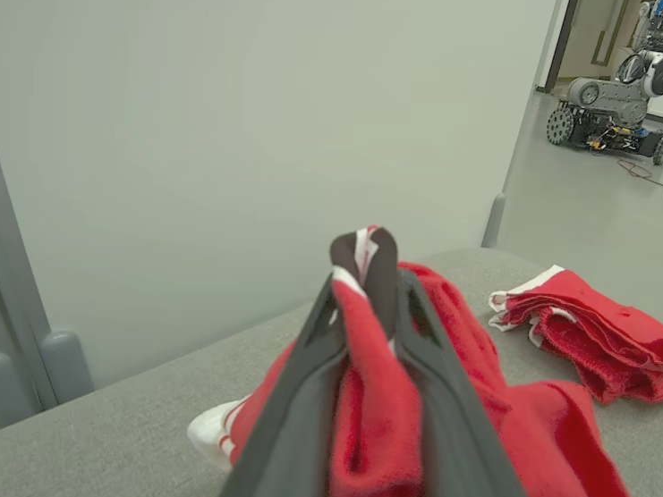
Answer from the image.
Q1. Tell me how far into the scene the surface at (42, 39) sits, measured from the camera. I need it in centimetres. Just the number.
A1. 41.3

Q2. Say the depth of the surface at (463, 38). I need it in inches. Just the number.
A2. 29.8

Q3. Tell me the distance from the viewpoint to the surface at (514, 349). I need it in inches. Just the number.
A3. 15.3

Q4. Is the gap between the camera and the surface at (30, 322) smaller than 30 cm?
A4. nope

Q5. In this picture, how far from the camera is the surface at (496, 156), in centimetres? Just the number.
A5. 99.0

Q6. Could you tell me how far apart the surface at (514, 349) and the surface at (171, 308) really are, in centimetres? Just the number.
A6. 46.4

